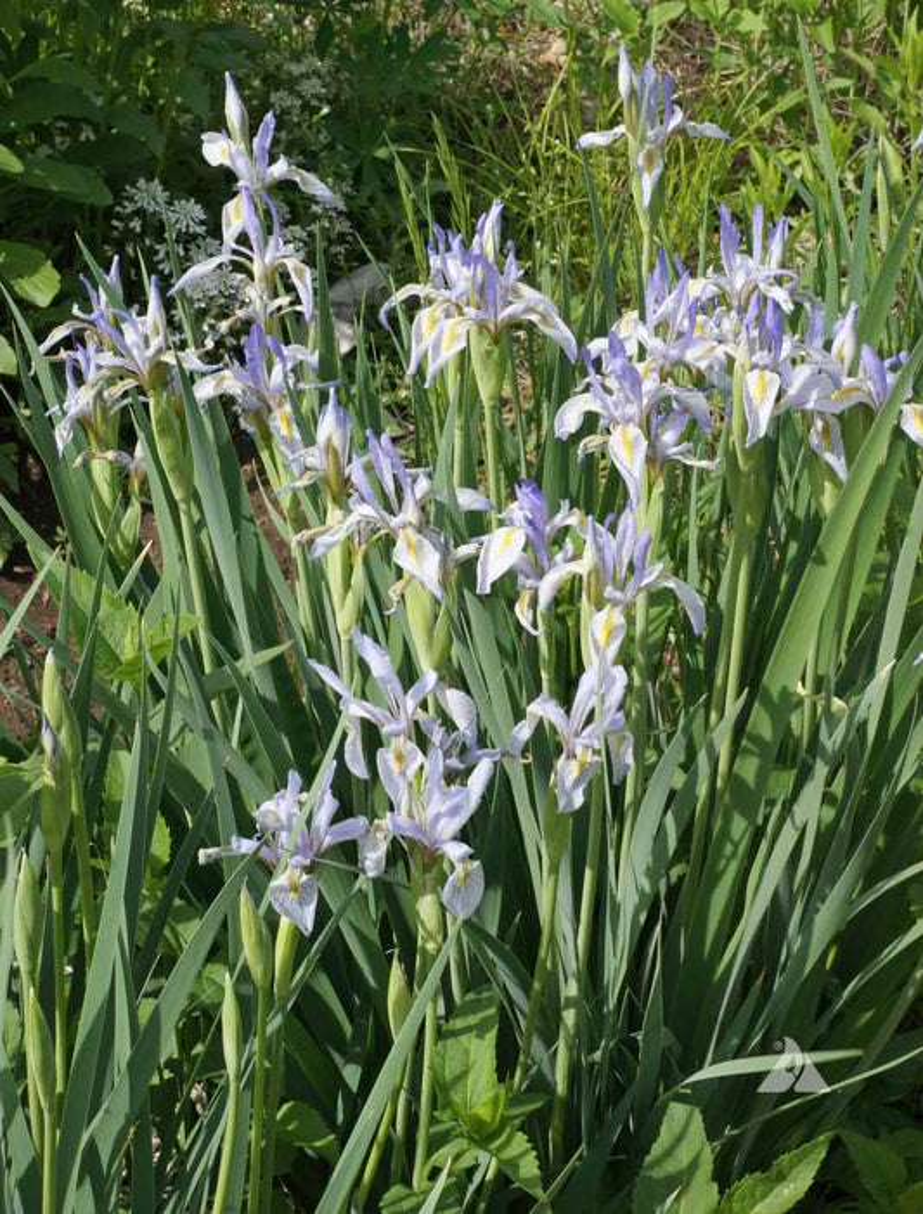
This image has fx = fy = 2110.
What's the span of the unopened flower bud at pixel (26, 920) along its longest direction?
Around 5.0 cm
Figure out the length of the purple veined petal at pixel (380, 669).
Around 4.5 cm
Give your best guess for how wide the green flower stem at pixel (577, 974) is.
Around 0.7 cm
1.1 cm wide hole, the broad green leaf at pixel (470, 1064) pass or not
No
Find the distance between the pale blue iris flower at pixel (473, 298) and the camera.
Around 115.8 cm
